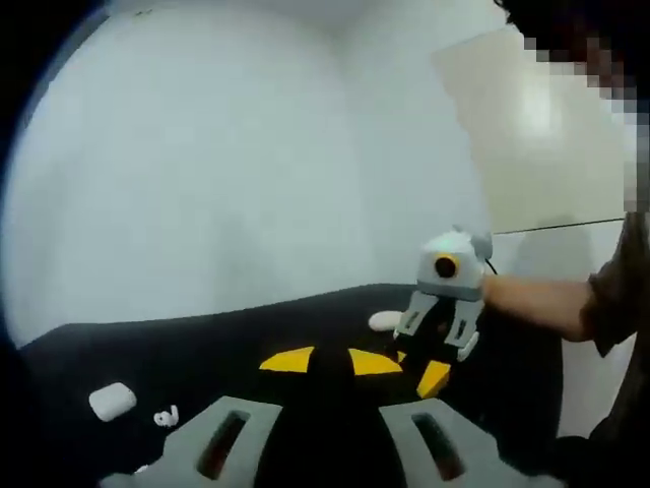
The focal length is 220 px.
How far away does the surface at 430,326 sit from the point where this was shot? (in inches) Estimated at 8.2 inches.
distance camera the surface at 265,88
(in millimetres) Close to 651 millimetres.
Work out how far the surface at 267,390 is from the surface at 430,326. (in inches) Roughly 7.8 inches in a straight line.
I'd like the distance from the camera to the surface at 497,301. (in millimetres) Roughly 235 millimetres.
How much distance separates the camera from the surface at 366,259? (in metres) The camera is 0.884 metres from the surface at 366,259.
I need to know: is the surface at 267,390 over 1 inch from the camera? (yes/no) yes
